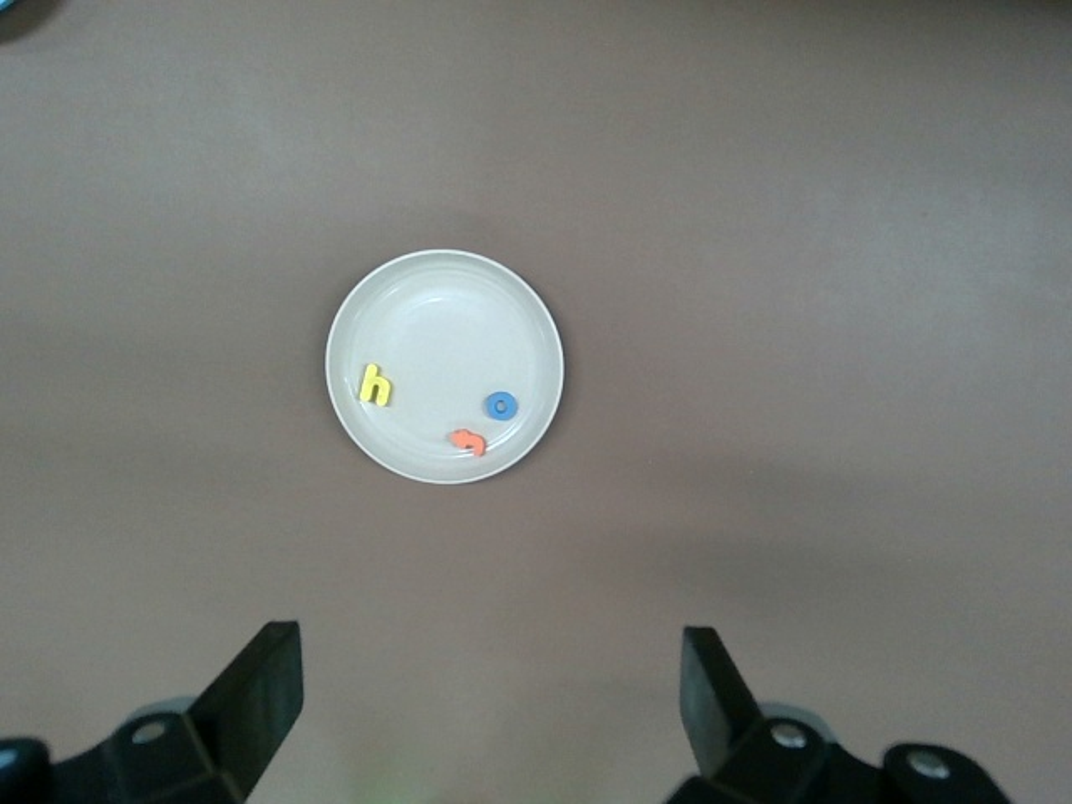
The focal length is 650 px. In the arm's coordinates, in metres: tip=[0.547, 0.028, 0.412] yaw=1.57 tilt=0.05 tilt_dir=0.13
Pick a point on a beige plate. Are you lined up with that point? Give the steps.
Beige plate: at (441, 310)
Where the gripper would land: (519, 395)
Error right in the image ≈ -0.065 m
Error up in the image ≈ 0.074 m
Image right, in the arm's axes = (cos(yaw), sin(yaw)) = (cos(1.57), sin(1.57)) = (0.001, 1.000)
Image up, in the arm's axes = (-sin(yaw), cos(yaw)) = (-1.000, 0.001)
Move = error right * image right + error up * image up = -0.065 * (0.001, 1.000) + 0.074 * (-1.000, 0.001) = (-0.074, -0.065) m
Goal = tip + move = (0.547, 0.028) + (-0.074, -0.065) = (0.473, -0.037) m
Length of the move = sqrt((-0.074)^2 + (-0.065)^2) = 0.098 m
Lined up (within 0.02 m)? 0.098 >= 0.02, so no
